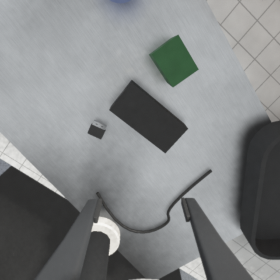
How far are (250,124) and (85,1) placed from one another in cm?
32.8

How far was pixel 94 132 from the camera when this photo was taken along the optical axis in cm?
38.7

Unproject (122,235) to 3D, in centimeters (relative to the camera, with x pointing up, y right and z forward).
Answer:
(-19.8, -3.6, 47.6)

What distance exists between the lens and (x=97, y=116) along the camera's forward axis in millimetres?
388

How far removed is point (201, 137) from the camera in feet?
1.331

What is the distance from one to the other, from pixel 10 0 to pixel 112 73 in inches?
6.81

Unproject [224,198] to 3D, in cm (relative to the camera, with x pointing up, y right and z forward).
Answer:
(-11.5, 16.5, 45.1)

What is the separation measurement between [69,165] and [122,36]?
9.36 inches

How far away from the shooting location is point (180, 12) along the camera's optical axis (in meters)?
0.337

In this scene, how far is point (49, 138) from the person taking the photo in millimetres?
398

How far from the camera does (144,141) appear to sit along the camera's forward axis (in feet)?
1.331

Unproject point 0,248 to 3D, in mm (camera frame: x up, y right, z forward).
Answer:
(-273, -352, 578)

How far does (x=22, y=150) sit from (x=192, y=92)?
311 millimetres

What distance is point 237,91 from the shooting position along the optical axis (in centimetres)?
38.0

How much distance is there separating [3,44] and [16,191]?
0.550 meters

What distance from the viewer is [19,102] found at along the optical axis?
376mm

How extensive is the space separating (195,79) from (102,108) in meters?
0.159

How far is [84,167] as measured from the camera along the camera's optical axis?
420 millimetres
